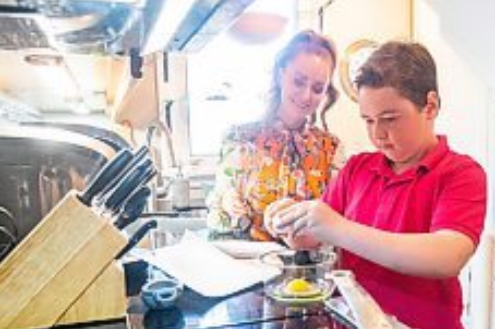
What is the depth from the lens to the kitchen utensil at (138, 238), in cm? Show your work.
Opposite edges: (115, 257), (156, 219)
Actual size across the line of sight ~ 11.4 cm
Size in the image = sqrt((156 - 115)**2 + (257 - 219)**2) = 56 px
Focal length ~ 520 px
Depth = focal length * actual size / size in the image = 520 * 11.4 / 56 = 105.9 cm
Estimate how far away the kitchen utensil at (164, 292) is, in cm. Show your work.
Opposite edges: (140, 294), (182, 294)
Actual size across the line of sight ~ 8.7 cm
Size in the image = 182 - 140 = 42 px
Depth = focal length * actual size / size in the image = 520 * 8.7 / 42 = 107.7 cm
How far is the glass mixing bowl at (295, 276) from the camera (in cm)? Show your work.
Opposite edges: (265, 287), (335, 287)
Actual size across the line of sight ~ 16.6 cm
Size in the image = 335 - 265 = 70 px
Depth = focal length * actual size / size in the image = 520 * 16.6 / 70 = 123.3 cm
